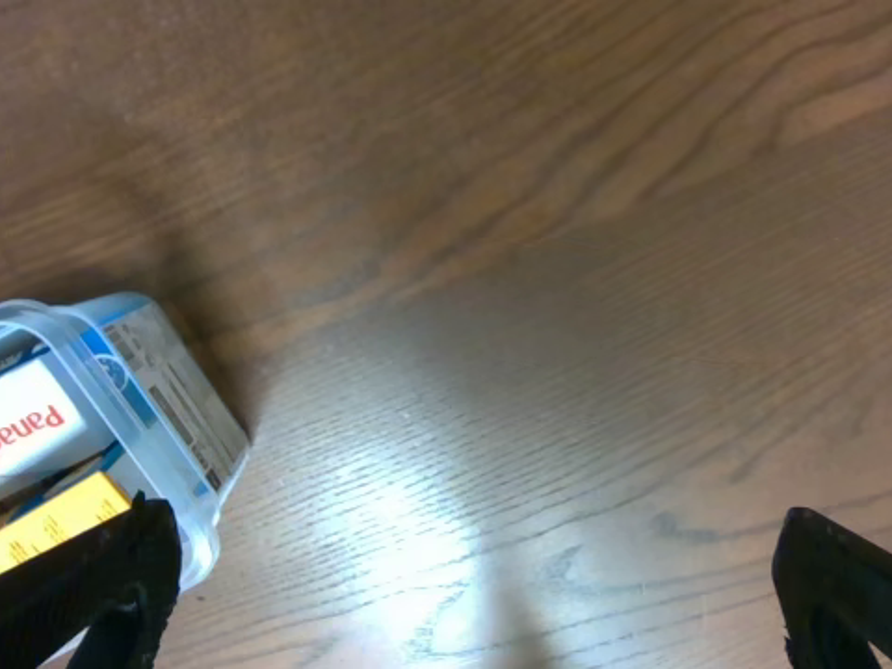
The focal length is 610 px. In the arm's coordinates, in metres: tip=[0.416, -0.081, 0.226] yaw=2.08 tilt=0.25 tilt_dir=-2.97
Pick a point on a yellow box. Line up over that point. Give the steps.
Yellow box: at (91, 502)
Where the gripper would land: (442, 310)
Error right in the picture: about -0.148 m
Error up in the picture: about -0.065 m
Picture right, in the arm's axes = (cos(yaw), sin(yaw)) = (cos(2.08), sin(2.08)) = (-0.487, 0.873)
Picture up, in the arm's axes = (-sin(yaw), cos(yaw)) = (-0.873, -0.487)
Move = error right * picture right + error up * picture up = -0.148 * (-0.487, 0.873) + (-0.065) * (-0.873, -0.487) = (0.129, -0.098) m
Target = tip + move = (0.416, -0.081) + (0.129, -0.098) = (0.545, -0.179) m
Length of the move = sqrt(0.129^2 + (-0.098)^2) = 0.162 m
Lined up before the move (within 0.02 m)? 0.162 >= 0.02, so no
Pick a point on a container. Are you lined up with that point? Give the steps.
Container: at (123, 368)
Where the gripper would land: (442, 310)
Error right in the picture: about -0.135 m
Error up in the picture: about -0.012 m
Picture right, in the arm's axes = (cos(yaw), sin(yaw)) = (cos(2.08), sin(2.08)) = (-0.487, 0.873)
Picture up, in the arm's axes = (-sin(yaw), cos(yaw)) = (-0.873, -0.487)
Move = error right * picture right + error up * picture up = -0.135 * (-0.487, 0.873) + (-0.012) * (-0.873, -0.487) = (0.076, -0.112) m
Target = tip + move = (0.416, -0.081) + (0.076, -0.112) = (0.492, -0.193) m
Length of the move = sqrt(0.076^2 + (-0.112)^2) = 0.135 m
Lined up (within 0.02 m)? 0.135 >= 0.02, so no
